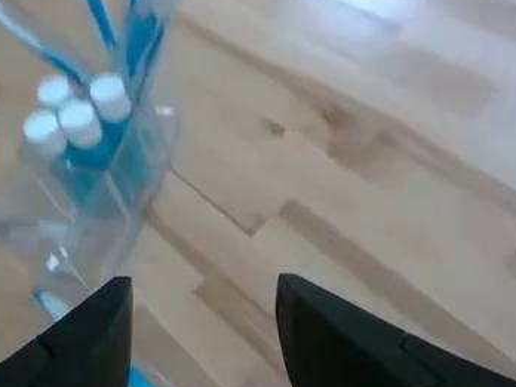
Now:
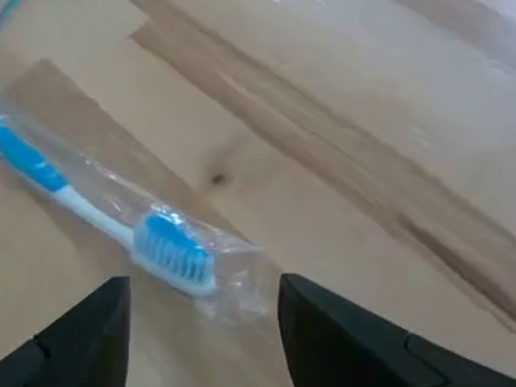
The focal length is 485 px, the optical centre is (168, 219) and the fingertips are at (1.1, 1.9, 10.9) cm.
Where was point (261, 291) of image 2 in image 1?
out of view
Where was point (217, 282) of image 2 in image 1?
out of view
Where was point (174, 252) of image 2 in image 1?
out of view
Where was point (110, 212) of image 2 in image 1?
out of view
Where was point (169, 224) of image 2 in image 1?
out of view
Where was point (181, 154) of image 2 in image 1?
[225, 375]
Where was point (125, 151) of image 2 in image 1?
[192, 376]
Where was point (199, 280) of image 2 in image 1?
out of view
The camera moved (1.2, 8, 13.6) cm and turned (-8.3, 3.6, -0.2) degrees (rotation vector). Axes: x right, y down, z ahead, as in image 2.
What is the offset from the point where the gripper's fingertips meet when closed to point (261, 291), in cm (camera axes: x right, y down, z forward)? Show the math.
Match in image 1: out of view, so can't triangulate
Depth by eye ≈ 15.5 cm
Right of the camera = (x - centre x) * depth / focal length = (261 - 168) * 15.5 / 485 = 3.0 cm
Down from the camera = (y - centre y) * depth / focal length = (291 - 219) * 15.5 / 485 = 2.3 cm
From the fingertips = (right, down, depth) - fingertips = (3.0, 2.3, 15.5) - (1.1, 1.9, 10.9) = (1.9, 0.4, 4.6) cm
Between the fingers? no
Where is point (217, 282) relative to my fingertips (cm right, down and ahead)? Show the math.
Match in image 1: out of view, so can't triangulate
Depth by eye ≈ 15.8 cm
Right of the camera = (x - centre x) * depth / focal length = (217 - 168) * 15.8 / 485 = 1.6 cm
Down from the camera = (y - centre y) * depth / focal length = (282 - 219) * 15.8 / 485 = 2.1 cm
From the fingertips = (right, down, depth) - fingertips = (1.6, 2.1, 15.8) - (1.1, 1.9, 10.9) = (0.5, 0.2, 4.9) cm
Between the fingers? no
